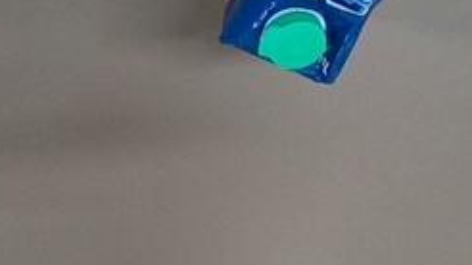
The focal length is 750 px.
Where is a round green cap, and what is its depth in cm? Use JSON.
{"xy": [292, 45], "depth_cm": 37.7}
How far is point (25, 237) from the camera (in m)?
0.635
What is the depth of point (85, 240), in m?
0.637
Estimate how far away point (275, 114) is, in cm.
60.3
